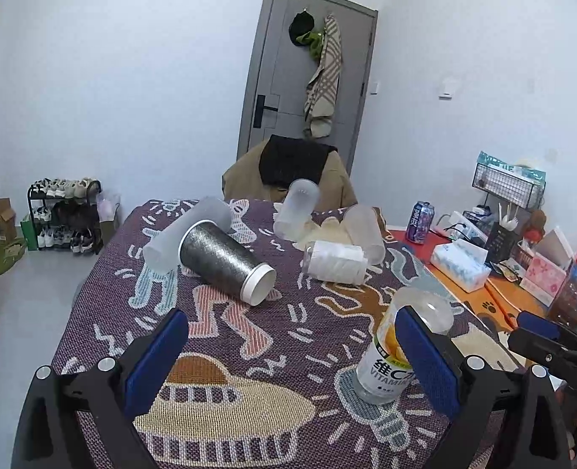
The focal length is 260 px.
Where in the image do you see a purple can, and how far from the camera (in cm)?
(419, 221), 65.4 cm

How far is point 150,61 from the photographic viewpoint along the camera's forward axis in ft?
4.16

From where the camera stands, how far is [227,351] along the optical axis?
0.28 meters

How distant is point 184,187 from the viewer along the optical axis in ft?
5.70

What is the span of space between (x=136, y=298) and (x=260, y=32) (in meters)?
1.80

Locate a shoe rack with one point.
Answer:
[64,215]

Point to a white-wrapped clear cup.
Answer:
(335, 262)

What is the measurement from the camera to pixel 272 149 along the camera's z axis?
1.12 m

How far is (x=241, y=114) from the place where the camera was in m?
1.63

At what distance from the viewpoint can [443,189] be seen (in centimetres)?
111.2

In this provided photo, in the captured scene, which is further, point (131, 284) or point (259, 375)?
point (131, 284)

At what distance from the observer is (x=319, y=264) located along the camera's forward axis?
1.376 feet

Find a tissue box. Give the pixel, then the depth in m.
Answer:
[460,263], 0.499 m

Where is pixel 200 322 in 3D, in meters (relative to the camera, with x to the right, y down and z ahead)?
(-0.116, 0.115, 0.315)

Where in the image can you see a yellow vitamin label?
(392, 347)

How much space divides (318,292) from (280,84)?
163.4cm

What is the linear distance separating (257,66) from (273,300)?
1669mm

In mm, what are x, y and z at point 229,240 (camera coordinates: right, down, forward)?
(-86, 8, 377)

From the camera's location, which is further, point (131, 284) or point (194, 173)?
point (194, 173)

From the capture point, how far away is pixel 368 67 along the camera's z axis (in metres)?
1.66

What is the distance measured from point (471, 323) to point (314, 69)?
1.83 m

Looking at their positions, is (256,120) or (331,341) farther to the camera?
(256,120)

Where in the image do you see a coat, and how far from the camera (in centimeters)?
(291, 173), 110.6 centimeters
